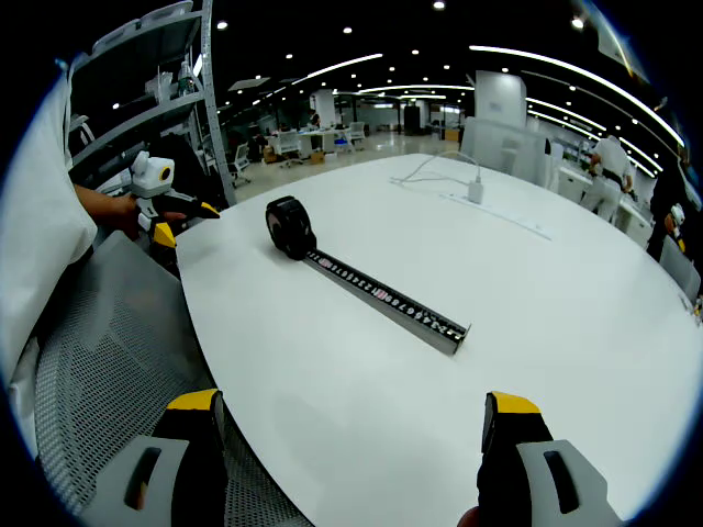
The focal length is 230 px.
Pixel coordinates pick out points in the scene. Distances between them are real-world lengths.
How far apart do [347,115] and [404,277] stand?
6174 millimetres

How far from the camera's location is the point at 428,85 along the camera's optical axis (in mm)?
3943

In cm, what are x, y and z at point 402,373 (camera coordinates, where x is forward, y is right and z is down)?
(18.5, 4.1, 8.2)

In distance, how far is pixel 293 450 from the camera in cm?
13.7

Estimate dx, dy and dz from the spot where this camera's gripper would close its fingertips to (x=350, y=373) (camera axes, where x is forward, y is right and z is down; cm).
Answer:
(6.3, -0.7, 2.1)

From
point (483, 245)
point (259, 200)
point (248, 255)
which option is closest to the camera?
point (483, 245)

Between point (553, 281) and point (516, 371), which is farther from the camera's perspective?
point (553, 281)

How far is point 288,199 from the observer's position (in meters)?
0.319

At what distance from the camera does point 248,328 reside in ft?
0.760

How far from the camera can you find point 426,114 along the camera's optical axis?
180.95 inches

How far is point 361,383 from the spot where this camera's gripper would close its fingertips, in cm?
6.2

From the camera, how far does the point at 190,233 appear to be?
1.679ft

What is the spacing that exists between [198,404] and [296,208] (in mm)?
280

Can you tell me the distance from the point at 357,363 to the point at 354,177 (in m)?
0.559

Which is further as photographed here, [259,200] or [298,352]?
[259,200]

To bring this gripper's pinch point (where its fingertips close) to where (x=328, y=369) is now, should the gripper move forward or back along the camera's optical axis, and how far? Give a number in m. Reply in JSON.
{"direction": "forward", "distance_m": 0.068}

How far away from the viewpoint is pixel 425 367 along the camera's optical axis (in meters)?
0.187

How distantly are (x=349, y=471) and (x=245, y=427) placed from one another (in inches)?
3.62

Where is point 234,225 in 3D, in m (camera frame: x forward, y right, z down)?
(0.491, -0.285, -0.125)

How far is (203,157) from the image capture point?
1038 mm

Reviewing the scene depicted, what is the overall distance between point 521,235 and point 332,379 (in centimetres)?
39.4

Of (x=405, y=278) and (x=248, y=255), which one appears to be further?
(x=248, y=255)

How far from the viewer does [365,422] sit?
155mm

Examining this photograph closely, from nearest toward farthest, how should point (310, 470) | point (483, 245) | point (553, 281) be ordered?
point (310, 470) < point (553, 281) < point (483, 245)

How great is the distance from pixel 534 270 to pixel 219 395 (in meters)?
0.383

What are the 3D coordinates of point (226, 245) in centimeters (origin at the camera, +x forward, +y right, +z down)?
(41.4, -25.6, -6.6)

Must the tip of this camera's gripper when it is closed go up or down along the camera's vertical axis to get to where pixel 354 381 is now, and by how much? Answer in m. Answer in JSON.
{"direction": "down", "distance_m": 0.026}
